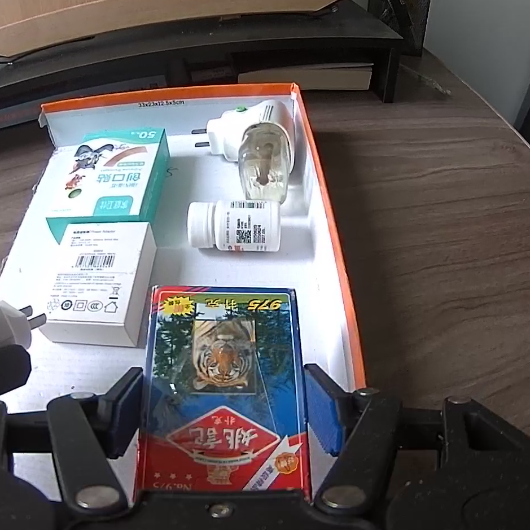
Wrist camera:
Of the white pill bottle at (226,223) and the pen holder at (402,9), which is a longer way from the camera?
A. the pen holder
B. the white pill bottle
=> A. the pen holder
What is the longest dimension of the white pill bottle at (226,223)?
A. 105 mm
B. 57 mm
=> B. 57 mm
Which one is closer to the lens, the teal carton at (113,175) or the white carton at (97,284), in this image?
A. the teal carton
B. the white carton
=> B. the white carton
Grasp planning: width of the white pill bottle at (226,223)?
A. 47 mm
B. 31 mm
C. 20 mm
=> B. 31 mm
